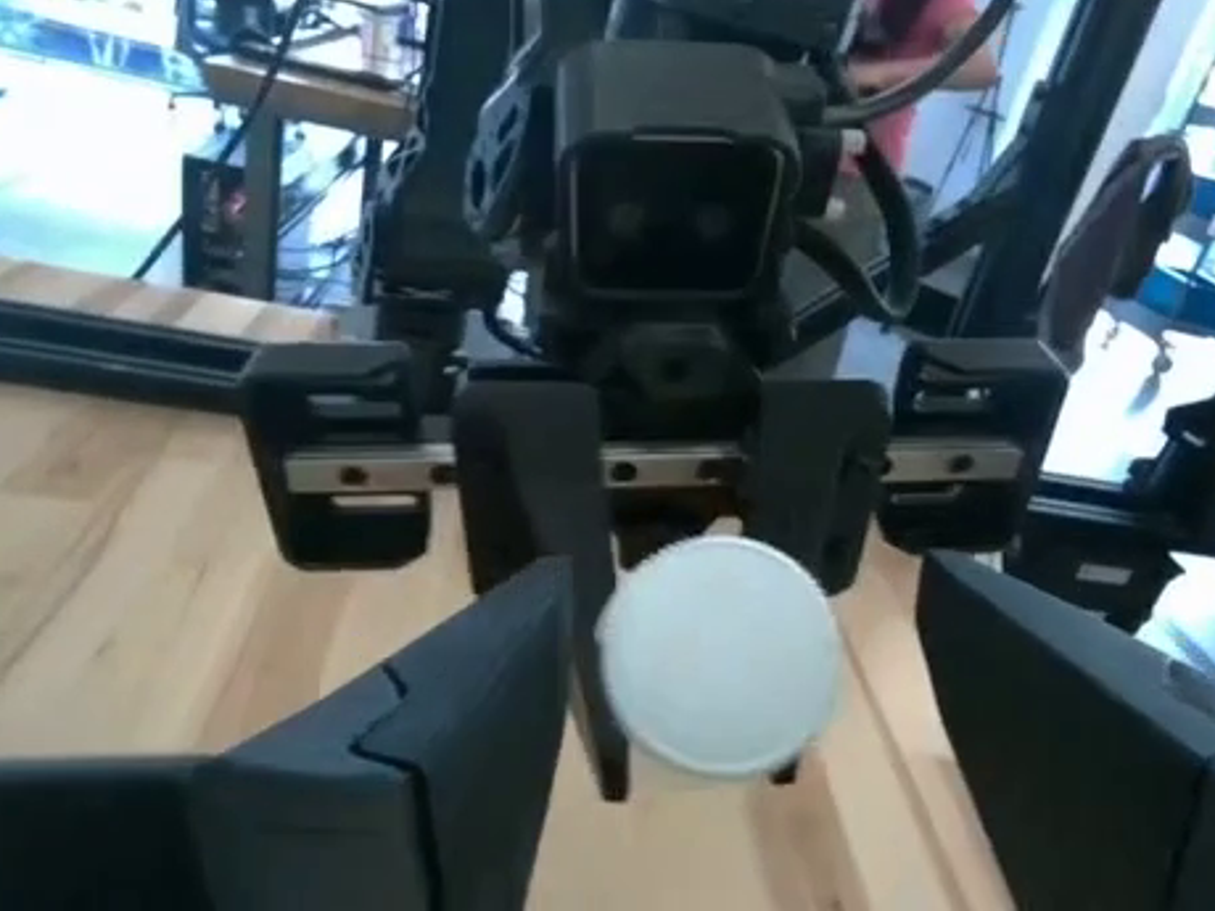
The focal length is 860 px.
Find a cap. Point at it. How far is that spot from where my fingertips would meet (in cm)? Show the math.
Where the fingertips would meet: pixel (746, 593), depth ≈ 11.0 cm
Cap: pixel (719, 632), depth ≈ 11.6 cm
Ahead = object depth − fingertip depth = 11.6 − 11.0 = 0.6 cm
Right of the fingertips ≈ -0.3 cm
Down from the fingertips ≈ 0.6 cm
Distance = √(ahead² + right² + down²) = √(0.6² + (-0.3)² + 0.6²) = 0.9 cm
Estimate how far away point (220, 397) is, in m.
0.52
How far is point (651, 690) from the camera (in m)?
0.11
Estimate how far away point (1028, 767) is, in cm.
8.0
